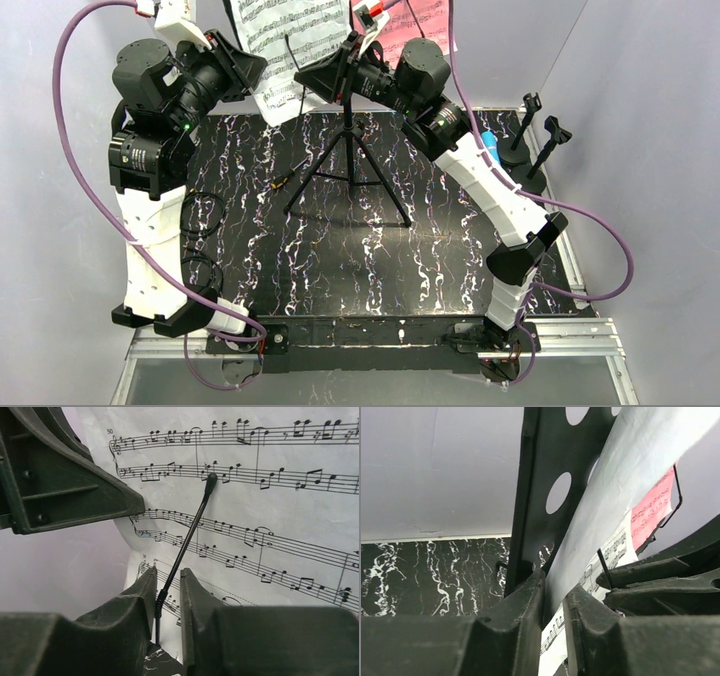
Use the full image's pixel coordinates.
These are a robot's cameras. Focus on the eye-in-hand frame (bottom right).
From this vantage point, how far off is point column 365, row 441 in meters? 0.503
From this vantage point, how far off is point column 652, row 627 in meters? 0.032
From this vantage point, how far off is point column 713, row 623 in meters? 0.032
From this vantage point, how far off is point column 456, row 519 in meters? 0.754
From this vantage point, how far off is point column 565, row 565 in meters? 0.118
From this vantage point, how far off is point column 507, row 500 in meters? 0.761
